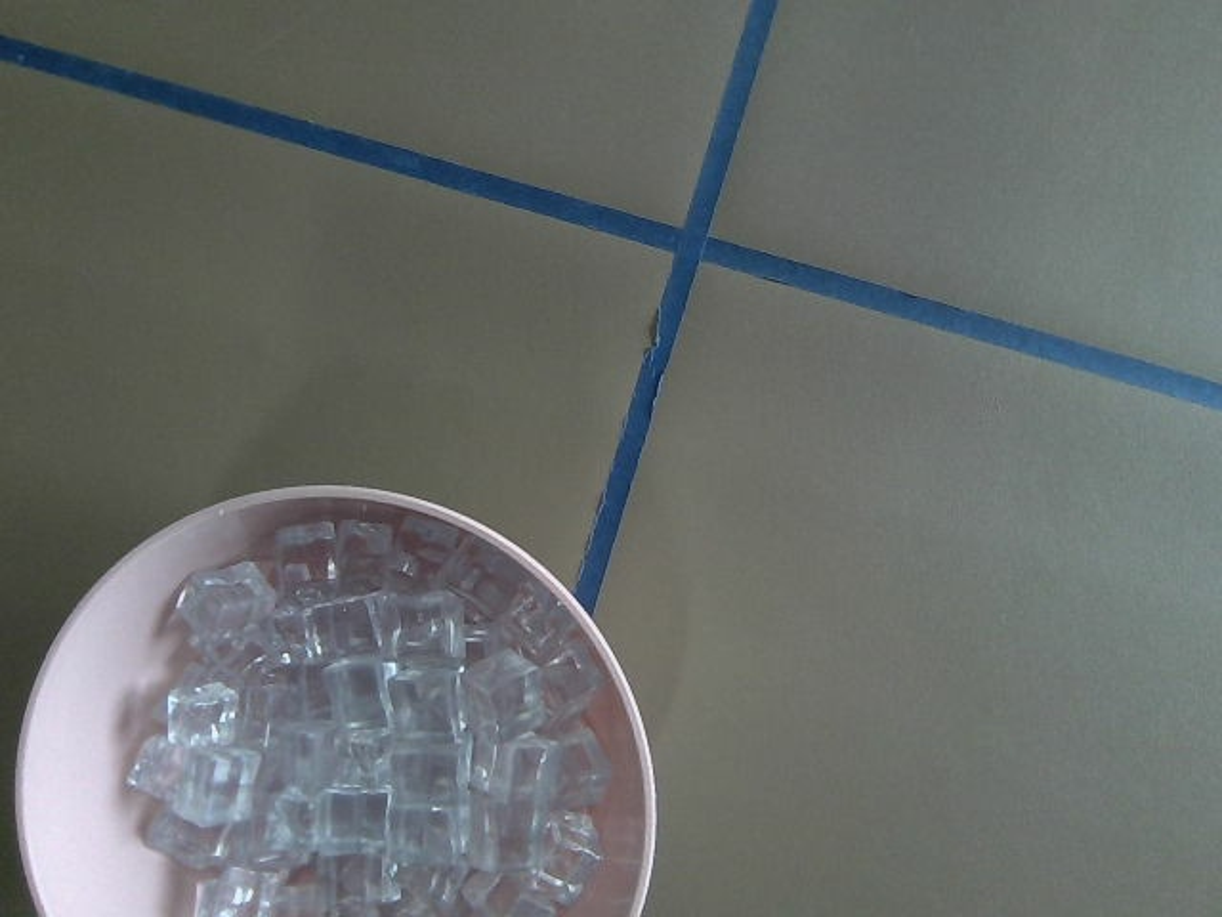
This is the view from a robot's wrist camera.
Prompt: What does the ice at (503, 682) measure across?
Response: ~2.5 cm

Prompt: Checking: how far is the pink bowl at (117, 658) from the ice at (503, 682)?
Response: ~13.3 cm

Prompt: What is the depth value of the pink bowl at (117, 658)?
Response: ~30.4 cm

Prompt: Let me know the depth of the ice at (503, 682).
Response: ~30.9 cm

